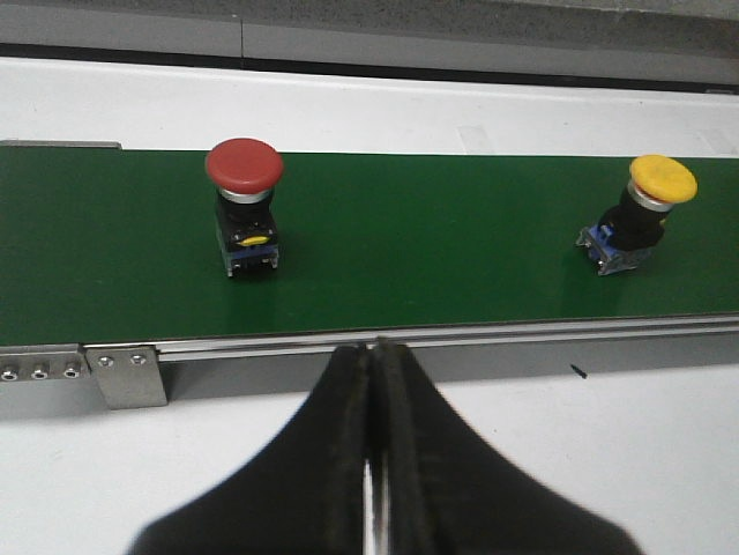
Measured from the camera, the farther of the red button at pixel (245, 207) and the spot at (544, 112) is the spot at (544, 112).
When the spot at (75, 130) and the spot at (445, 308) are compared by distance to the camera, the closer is the spot at (445, 308).
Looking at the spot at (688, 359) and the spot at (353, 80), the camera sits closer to the spot at (688, 359).
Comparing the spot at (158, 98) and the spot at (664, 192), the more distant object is the spot at (158, 98).
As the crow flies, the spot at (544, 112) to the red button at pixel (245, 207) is 418 mm.
